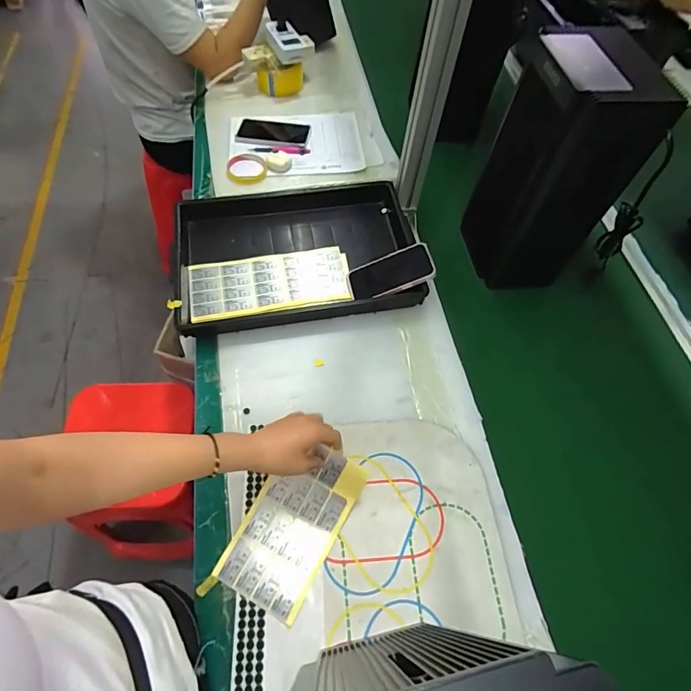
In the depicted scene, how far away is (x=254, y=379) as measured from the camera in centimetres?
70.0

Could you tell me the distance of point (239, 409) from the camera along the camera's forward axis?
670mm

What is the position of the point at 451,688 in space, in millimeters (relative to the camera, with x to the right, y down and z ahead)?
(55, 178, 227)

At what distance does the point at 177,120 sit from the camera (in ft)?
4.052

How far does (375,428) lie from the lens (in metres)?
0.664

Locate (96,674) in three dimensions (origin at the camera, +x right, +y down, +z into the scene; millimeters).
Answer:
(-179, 237, 308)

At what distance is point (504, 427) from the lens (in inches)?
38.31

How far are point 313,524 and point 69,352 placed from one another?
138.5 centimetres

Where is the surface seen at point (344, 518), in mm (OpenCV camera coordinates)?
(-1, 236, 594)

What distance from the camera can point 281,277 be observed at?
78.8 cm

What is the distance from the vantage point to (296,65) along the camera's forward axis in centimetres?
101.7

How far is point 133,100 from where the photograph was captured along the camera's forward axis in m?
1.214

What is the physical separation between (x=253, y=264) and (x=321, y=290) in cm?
13.7

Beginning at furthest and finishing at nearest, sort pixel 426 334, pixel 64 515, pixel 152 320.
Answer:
pixel 152 320, pixel 426 334, pixel 64 515

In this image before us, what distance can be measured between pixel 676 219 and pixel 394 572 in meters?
0.913

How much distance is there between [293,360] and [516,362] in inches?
19.78

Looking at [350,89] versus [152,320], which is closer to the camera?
[350,89]

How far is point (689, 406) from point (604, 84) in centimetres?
59.7

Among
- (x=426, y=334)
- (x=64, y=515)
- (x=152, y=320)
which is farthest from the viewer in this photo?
(x=152, y=320)

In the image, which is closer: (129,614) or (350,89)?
(129,614)

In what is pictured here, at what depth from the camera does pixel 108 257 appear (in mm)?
1792

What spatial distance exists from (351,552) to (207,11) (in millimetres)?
1544

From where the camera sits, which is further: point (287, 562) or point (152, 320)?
point (152, 320)
